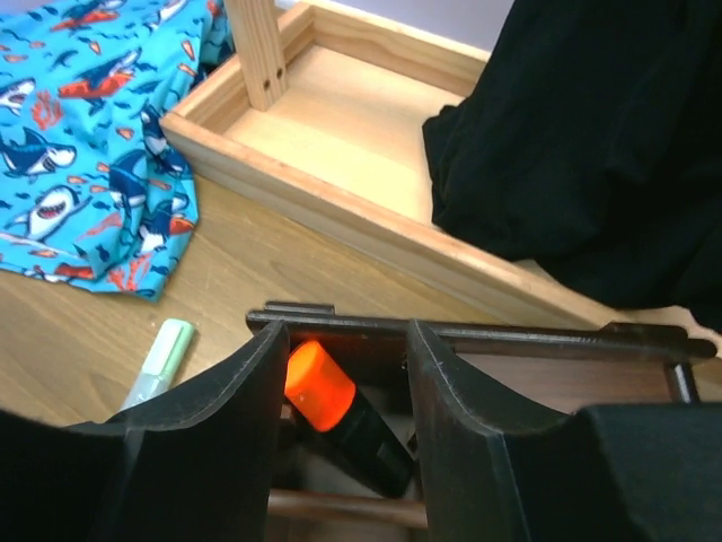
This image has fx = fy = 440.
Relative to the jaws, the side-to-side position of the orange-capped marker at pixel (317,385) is 0.5 inches left.
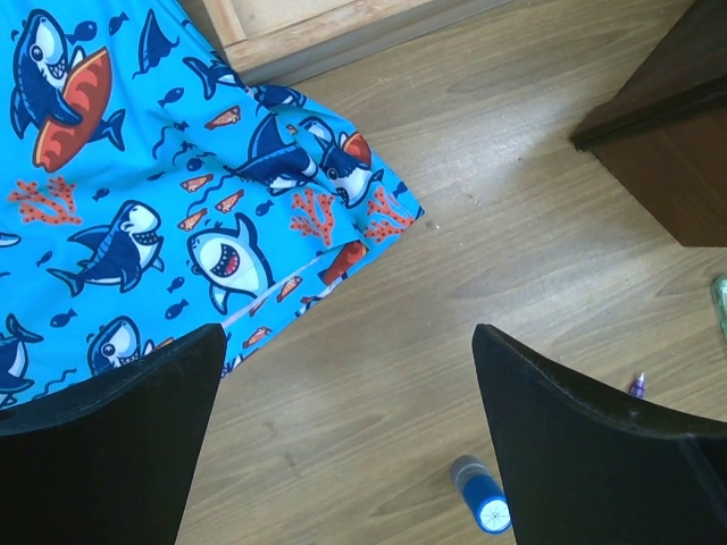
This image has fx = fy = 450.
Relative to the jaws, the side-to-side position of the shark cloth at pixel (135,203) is 6.2 inches left.
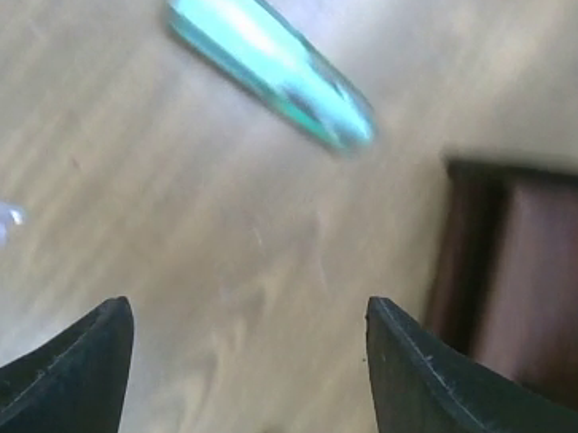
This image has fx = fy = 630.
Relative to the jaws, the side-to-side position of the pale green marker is 0.2 inches right.
